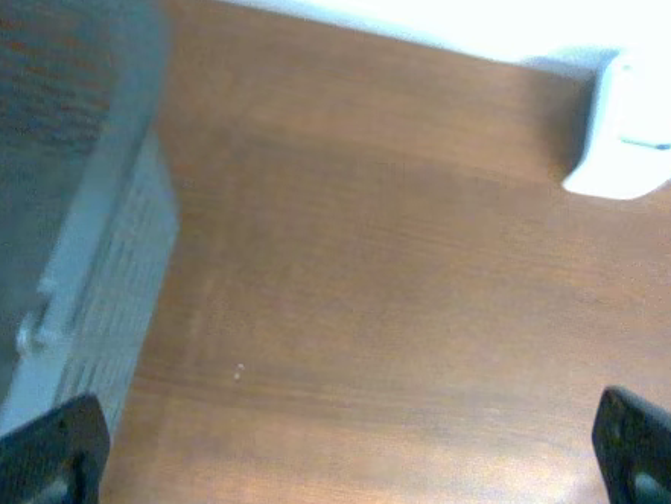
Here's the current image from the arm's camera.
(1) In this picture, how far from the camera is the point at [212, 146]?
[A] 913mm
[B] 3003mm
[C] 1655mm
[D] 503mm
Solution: D
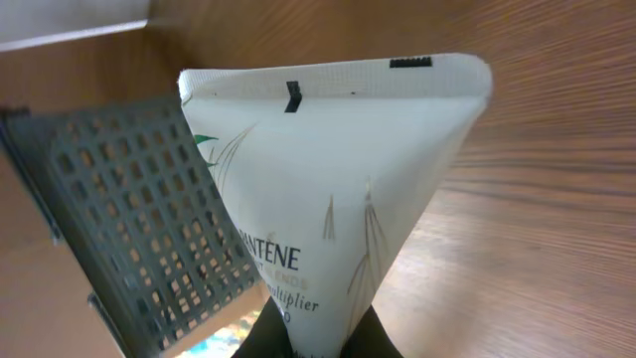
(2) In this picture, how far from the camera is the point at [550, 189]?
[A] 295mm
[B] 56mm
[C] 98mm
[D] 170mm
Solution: D
